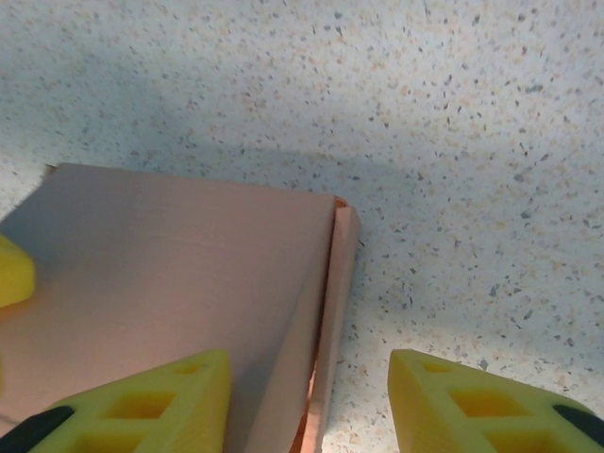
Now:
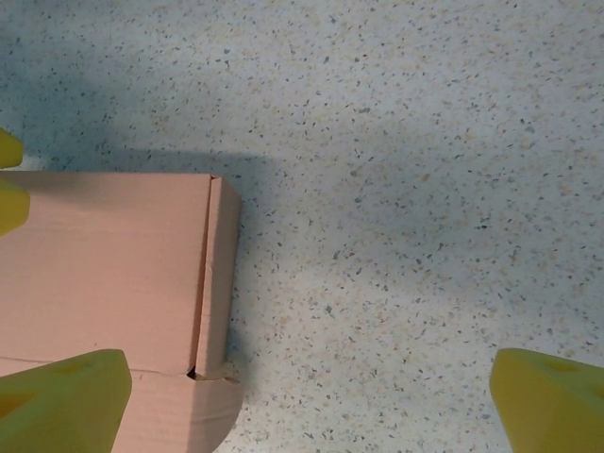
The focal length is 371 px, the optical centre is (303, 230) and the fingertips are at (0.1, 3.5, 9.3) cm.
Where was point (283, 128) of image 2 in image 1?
[416, 115]
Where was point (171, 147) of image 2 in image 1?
[269, 140]
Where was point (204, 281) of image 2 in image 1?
[323, 318]
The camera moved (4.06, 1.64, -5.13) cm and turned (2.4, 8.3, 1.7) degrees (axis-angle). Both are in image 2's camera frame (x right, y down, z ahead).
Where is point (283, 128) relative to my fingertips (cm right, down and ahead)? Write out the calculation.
Same point in image 1: (416, 115)
Lens distortion: small
With the camera's turn undone = (416, 115) rotated by (-2.4, -8.3, -1.7) degrees = (355, 133)
Parallax in x = 355 − 283 = 72 px
Pixels from centre = 355 − 303 = 52 px
Depth = (focal length × move right − pixels from centre × move ahead) ÷ parallax = (371 × 4.06 − 52 × (-5.13)) ÷ 72 = (1506.26 − (-266.76)) ÷ 72 = 1773.02 ÷ 72 = 24.6 cm
Right of the camera = (x − centre x) × depth ÷ focal length = (283 − 303) × 24.6 ÷ 371 = -1.3 cm
Down from the camera = (y − centre y) × depth ÷ focal length = (128 − 230) × 24.6 ÷ 371 = -6.8 cm
From the fingertips = (right, down, depth) − fingertips = (-1.3, -6.8, 24.6) − (0.1, 3.5, 9.3) = (-1.4, -10.3, 15.3) cm
Is that point where the fingertips would close? no
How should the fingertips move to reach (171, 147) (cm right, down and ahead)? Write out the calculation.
Same point in image 1: (269, 140)
Lens distortion: small
With the camera's turn undone = (269, 140) rotated by (-2.4, -8.3, -1.7) degrees = (212, 156)
Parallax in x = 212 − 171 = 41 px
Pixels from centre = 212 − 303 = -91 px
Depth = (focal length × move right − pixels from centre × move ahead) ÷ parallax = (371 × 4.06 − (-91) × (-5.13)) ÷ 41 = (1506.26 − 466.83) ÷ 41 = 1039.43 ÷ 41 = 25.4 cm
Right of the camera = (x − centre x) × depth ÷ focal length = (171 − 303) × 25.4 ÷ 371 = -9.0 cm
Down from the camera = (y − centre y) × depth ÷ focal length = (147 − 230) × 25.4 ÷ 371 = -5.7 cm
From the fingertips = (right, down, depth) − fingertips = (-9.0, -5.7, 25.4) − (0.1, 3.5, 9.3) = (-9.1, -9.2, 16.1) cm
Is that point where the fingertips would close? no
